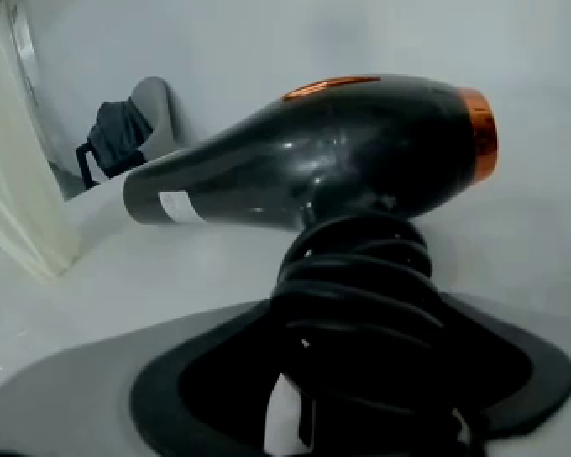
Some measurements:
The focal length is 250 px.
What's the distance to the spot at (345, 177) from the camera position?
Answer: That's 116 millimeters.
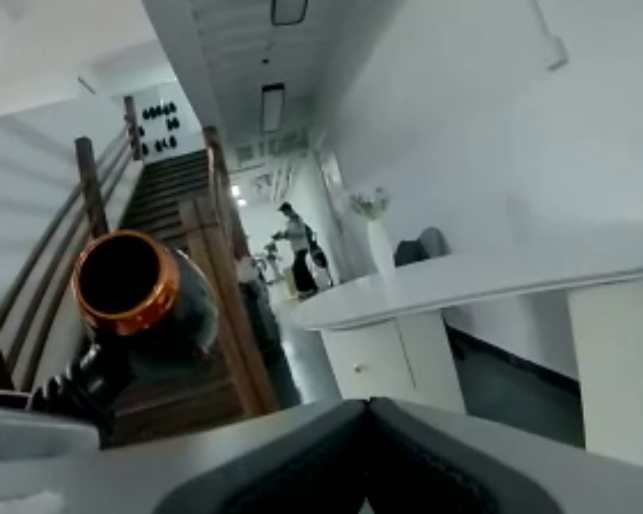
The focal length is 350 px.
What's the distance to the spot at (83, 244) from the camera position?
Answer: That's 3106 millimeters.
